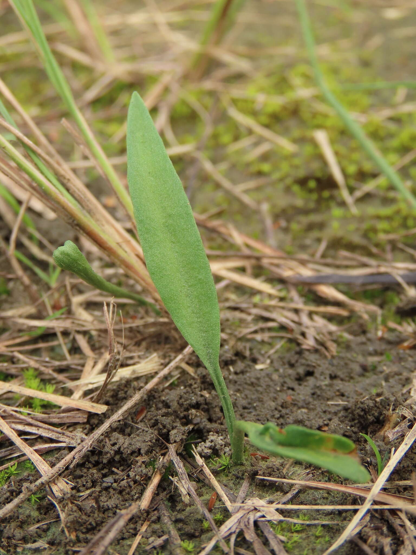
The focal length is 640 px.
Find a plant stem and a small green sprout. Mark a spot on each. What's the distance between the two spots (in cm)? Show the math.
Plant stem: pixel (228, 412), depth ≈ 9.5 cm
Small green sprout: pixel (377, 454), depth ≈ 9.2 cm
Offset across the image ≈ 2.2 cm
Depth offset = 9.5 - 9.2 = 0.3 cm
Distance = √(offset across the image² + depth offset²) = √(2.2² + 0.3²) = 2.2 cm
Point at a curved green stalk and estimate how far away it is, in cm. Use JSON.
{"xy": [90, 276], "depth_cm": 9.6}
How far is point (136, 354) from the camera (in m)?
0.113
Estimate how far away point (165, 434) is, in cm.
10.0
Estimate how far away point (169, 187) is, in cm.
9.4
